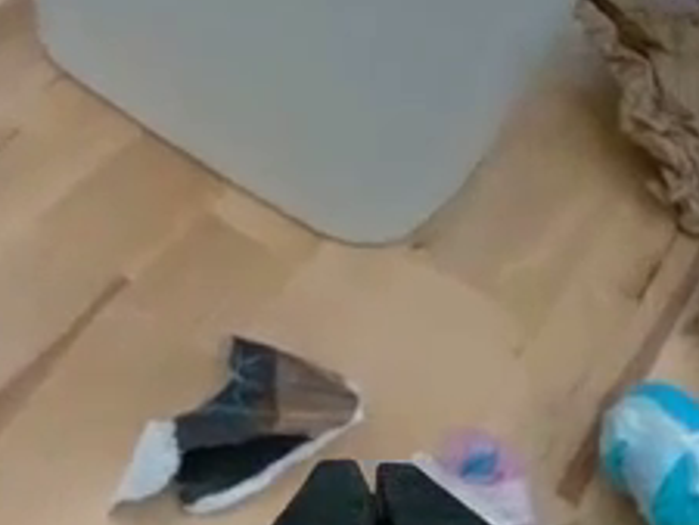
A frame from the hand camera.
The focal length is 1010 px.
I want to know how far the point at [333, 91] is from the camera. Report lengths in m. 0.338 metres
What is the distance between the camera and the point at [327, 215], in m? 0.386 metres
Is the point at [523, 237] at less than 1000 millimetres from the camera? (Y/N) Y
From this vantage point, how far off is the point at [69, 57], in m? 0.404 metres
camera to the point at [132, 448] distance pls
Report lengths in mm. 326 millimetres
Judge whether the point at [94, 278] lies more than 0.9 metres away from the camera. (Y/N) N
